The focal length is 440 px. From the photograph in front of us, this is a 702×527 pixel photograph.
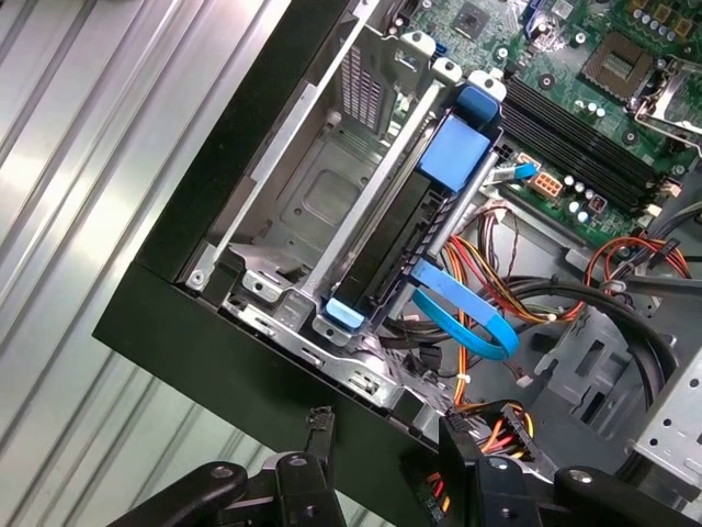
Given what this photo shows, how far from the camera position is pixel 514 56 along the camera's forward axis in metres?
0.324

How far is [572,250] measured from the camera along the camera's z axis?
333 millimetres

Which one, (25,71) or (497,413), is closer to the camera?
(497,413)

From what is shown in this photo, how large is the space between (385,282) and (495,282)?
10.7cm

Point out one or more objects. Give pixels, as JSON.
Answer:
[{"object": "blue ribbon cable", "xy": [459, 294]}]

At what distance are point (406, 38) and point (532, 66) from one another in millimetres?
191

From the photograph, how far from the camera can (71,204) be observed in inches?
13.63

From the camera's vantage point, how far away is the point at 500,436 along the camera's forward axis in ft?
0.580

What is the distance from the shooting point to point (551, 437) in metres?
0.294

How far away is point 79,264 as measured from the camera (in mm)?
349

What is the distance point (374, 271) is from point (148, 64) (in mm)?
280

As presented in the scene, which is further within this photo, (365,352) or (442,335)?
(442,335)

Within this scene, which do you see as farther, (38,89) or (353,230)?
(38,89)

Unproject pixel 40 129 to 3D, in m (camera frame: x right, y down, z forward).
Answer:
(-0.249, -0.112, 0.343)

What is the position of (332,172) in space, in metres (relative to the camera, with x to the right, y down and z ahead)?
(-0.014, -0.076, 0.342)

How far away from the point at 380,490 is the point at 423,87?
177 mm

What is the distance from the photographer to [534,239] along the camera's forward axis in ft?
1.112

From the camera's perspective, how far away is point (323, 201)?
0.344m
